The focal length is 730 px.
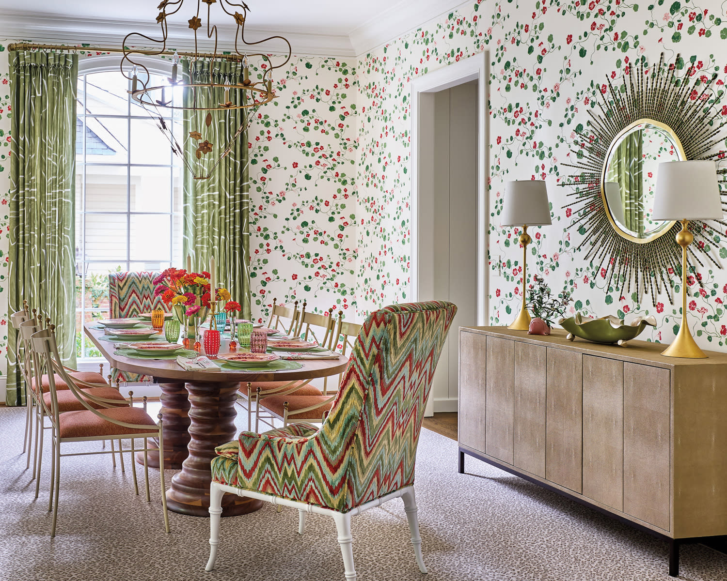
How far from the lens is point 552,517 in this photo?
3385 millimetres

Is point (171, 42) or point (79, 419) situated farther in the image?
point (171, 42)

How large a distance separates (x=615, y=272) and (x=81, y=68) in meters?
4.59

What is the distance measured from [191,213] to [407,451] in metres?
3.97

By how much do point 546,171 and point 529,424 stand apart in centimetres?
146

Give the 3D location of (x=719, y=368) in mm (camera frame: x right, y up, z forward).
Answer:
(1317, -289, 2689)

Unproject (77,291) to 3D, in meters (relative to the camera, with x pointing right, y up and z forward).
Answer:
(-2.39, -0.01, 6.10)

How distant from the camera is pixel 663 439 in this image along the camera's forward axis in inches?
106

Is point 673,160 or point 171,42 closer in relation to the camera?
point 673,160

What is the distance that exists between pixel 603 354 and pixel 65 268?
14.7ft

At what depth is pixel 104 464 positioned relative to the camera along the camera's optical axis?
4176 mm

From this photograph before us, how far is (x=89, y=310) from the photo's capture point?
20.1ft

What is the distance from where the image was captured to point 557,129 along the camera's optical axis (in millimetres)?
3971

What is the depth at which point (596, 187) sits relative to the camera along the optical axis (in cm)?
367

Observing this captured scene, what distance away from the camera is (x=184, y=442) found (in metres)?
4.12

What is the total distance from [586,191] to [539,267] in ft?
1.83

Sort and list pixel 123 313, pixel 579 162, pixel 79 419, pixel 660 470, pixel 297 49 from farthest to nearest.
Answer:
pixel 297 49, pixel 123 313, pixel 579 162, pixel 79 419, pixel 660 470

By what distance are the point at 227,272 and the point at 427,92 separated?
2.24 meters

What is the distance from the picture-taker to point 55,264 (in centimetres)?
582

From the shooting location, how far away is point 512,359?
3580mm

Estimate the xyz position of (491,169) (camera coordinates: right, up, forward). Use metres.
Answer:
(0.81, 0.77, 4.62)

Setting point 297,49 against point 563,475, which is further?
point 297,49

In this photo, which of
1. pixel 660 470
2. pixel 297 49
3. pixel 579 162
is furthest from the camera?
pixel 297 49
